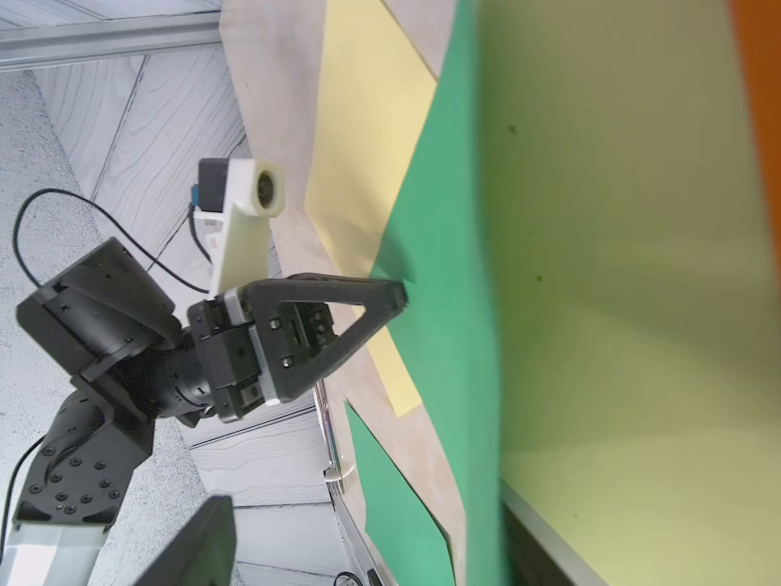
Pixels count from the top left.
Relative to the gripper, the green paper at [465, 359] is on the right.
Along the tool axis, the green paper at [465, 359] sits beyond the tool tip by 8.5 centimetres.
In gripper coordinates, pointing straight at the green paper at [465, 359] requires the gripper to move down.
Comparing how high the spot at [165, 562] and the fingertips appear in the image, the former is lower.
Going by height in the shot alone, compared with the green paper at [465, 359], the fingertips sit lower.
